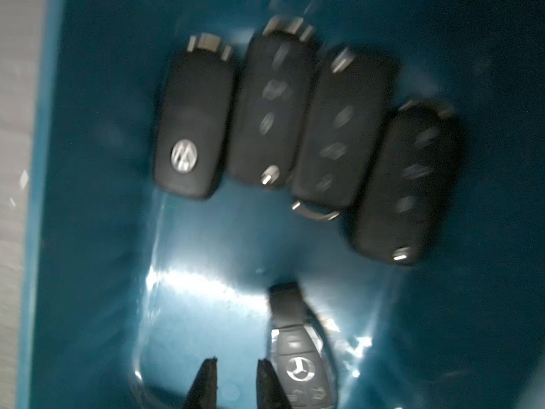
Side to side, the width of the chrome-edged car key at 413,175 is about 3 centimeters.
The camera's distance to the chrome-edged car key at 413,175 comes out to 10 centimeters.
